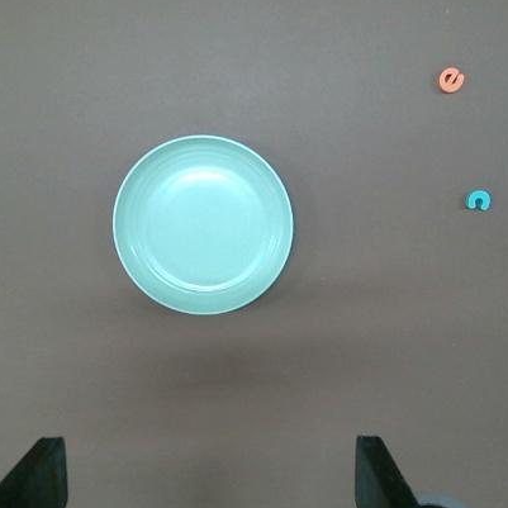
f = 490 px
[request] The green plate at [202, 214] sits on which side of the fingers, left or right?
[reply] Left
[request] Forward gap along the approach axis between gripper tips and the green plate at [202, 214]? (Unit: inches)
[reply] About 15.6 in
